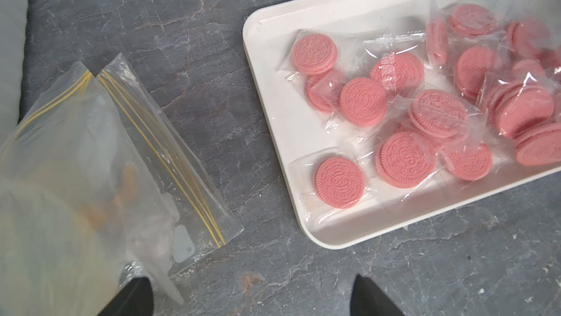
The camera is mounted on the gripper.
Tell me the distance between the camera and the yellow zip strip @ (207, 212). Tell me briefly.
Maybe 25.4 centimetres.

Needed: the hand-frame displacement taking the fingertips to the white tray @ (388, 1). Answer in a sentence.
You'd move 15.7 centimetres to the right, 7.2 centimetres up and 28.2 centimetres forward.

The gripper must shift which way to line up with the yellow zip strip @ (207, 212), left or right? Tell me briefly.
Should be left.

